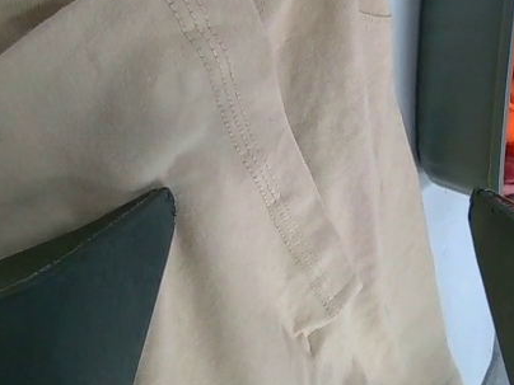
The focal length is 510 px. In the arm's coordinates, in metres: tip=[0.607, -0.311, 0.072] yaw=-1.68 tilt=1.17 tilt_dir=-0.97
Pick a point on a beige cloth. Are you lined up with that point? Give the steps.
Beige cloth: at (150, 6)
Where the gripper would land if lowered straight down: (247, 186)
Error right in the image: about -0.029 m
Error up in the image: about 0.054 m
Image right, in the arm's axes = (cos(yaw), sin(yaw)) = (cos(-1.68), sin(-1.68)) = (-0.109, -0.994)
Image up, in the arm's axes = (-sin(yaw), cos(yaw)) = (0.994, -0.109)
Move = error right * image right + error up * image up = -0.029 * (-0.109, -0.994) + 0.054 * (0.994, -0.109) = (0.057, 0.023) m
New position = tip + move = (0.607, -0.311) + (0.057, 0.023) = (0.664, -0.288) m
Distance to move = sqrt(0.057^2 + 0.023^2) = 0.061 m
Lined up (within 0.02 m)? 0.061 >= 0.02, so no
